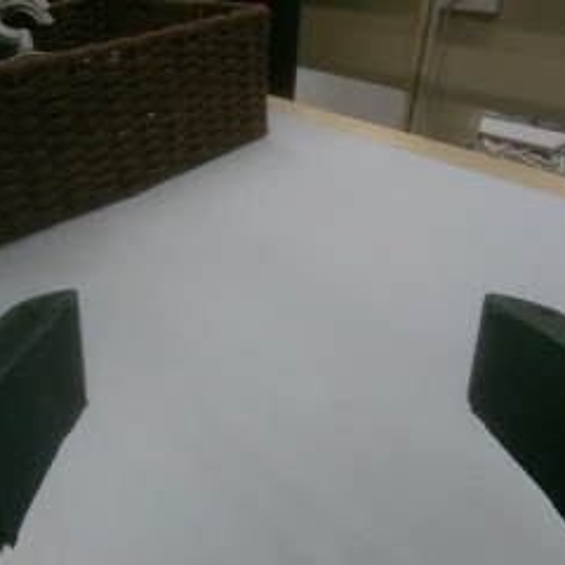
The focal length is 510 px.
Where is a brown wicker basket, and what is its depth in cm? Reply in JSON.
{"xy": [76, 123], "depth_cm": 37.7}
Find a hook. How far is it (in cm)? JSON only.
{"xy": [17, 38], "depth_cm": 49.6}
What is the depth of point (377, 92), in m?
1.976
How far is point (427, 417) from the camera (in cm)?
24.3
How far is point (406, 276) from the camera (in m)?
0.334
